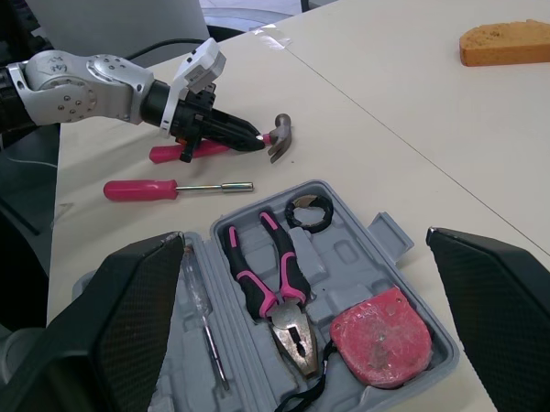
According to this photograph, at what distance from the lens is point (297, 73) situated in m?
0.556

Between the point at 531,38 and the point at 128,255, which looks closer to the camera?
the point at 128,255

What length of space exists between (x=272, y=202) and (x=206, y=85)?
0.149 metres

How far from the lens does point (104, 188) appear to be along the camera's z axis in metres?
0.407

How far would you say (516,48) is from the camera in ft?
1.479

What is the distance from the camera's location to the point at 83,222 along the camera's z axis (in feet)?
1.313

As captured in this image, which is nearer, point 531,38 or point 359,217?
point 359,217

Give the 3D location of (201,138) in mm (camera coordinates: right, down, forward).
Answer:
(-84, -77, 413)

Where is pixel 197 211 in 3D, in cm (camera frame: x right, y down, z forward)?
(-8.1, 0.6, 37.6)

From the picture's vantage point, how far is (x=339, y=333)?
0.240m

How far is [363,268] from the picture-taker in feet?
0.908

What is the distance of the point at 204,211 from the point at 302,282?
0.486 feet

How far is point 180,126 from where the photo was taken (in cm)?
39.1

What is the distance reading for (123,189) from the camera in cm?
40.0

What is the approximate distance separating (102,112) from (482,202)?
38.7cm

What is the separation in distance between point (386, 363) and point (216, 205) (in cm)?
22.6

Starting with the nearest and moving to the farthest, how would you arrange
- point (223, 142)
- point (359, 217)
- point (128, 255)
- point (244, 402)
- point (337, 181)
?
1. point (128, 255)
2. point (244, 402)
3. point (359, 217)
4. point (337, 181)
5. point (223, 142)

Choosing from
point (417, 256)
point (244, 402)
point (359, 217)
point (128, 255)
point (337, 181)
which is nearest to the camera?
point (128, 255)

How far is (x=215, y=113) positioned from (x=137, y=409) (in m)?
0.375

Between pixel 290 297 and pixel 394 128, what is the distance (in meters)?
0.251

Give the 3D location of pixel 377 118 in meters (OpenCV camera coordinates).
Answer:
(0.123, -0.106, 0.438)

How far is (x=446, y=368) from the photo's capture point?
211 mm

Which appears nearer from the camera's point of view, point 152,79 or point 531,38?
point 152,79
